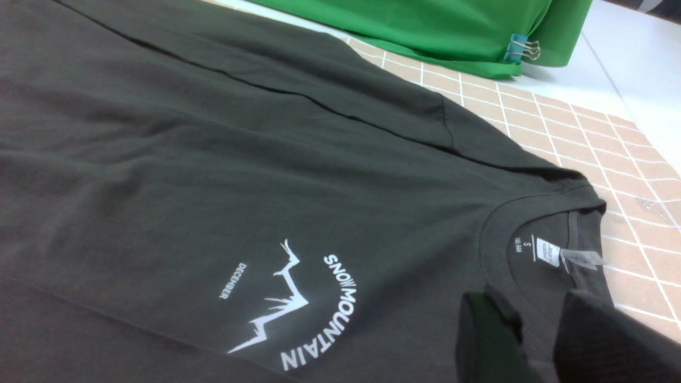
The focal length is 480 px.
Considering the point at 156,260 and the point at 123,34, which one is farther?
the point at 123,34

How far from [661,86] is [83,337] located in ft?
2.659

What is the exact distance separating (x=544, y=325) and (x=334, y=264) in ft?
0.444

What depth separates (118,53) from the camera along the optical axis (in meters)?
0.429

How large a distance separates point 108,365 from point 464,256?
22.5 cm

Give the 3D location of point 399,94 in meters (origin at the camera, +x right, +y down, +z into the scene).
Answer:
(0.050, -0.107, 0.485)

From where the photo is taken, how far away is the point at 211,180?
0.335 metres

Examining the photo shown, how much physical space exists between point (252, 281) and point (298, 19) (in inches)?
16.29

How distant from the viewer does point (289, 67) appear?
487mm

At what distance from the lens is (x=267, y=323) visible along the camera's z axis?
0.260 m

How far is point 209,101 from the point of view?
40.7cm

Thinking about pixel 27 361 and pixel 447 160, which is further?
pixel 447 160

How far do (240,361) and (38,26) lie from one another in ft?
1.283

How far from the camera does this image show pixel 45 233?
0.890 ft

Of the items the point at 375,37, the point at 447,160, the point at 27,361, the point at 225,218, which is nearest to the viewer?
the point at 27,361

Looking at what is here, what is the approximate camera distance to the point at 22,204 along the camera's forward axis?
0.927ft

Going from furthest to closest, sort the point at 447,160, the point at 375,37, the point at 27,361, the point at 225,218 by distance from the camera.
1. the point at 375,37
2. the point at 447,160
3. the point at 225,218
4. the point at 27,361

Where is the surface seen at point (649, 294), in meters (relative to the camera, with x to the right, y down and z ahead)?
(0.218, 0.069, 0.353)

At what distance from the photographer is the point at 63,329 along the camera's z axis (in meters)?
0.232

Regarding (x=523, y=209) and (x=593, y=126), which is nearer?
(x=523, y=209)

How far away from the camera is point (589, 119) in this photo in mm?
571

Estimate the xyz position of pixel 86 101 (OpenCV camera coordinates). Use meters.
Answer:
(-0.199, -0.075, 0.365)

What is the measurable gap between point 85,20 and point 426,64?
0.366 meters
